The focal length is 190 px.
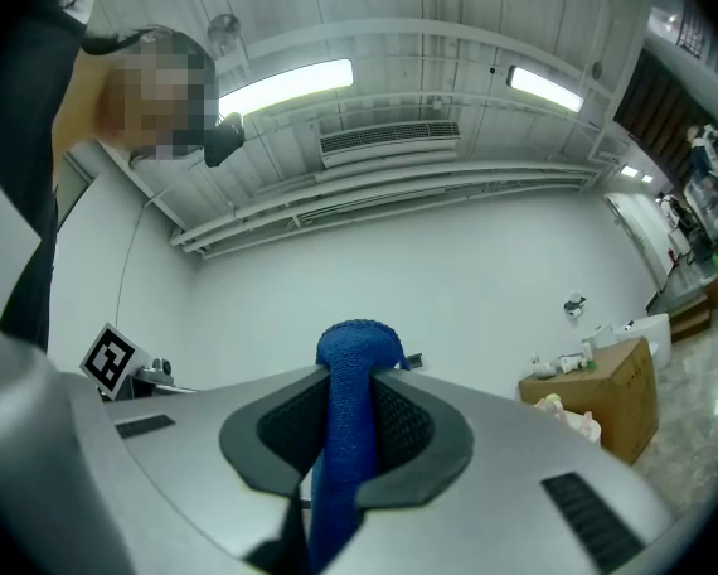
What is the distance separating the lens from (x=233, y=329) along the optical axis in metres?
1.67

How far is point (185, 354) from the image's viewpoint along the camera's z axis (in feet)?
5.25

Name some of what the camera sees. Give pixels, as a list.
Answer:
- cloth [348, 423]

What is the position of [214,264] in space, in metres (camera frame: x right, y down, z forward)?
(-1.828, -0.273, 2.046)

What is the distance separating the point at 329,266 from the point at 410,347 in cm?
104.3

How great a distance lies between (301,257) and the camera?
191.9cm

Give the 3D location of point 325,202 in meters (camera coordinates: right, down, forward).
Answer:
(-0.318, -0.811, 1.692)

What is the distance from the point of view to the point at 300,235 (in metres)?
2.04

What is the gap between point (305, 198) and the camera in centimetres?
174.7

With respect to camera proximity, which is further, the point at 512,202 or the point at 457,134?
the point at 512,202

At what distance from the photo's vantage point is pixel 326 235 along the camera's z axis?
2.00 m

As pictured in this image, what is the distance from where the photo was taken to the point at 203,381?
148.0 cm

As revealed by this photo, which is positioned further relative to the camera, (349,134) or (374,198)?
(374,198)

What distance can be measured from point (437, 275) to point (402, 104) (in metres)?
1.58

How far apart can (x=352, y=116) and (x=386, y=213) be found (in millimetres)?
994

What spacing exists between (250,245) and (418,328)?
196.7 centimetres

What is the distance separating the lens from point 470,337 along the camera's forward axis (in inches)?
55.85

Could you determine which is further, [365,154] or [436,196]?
[436,196]
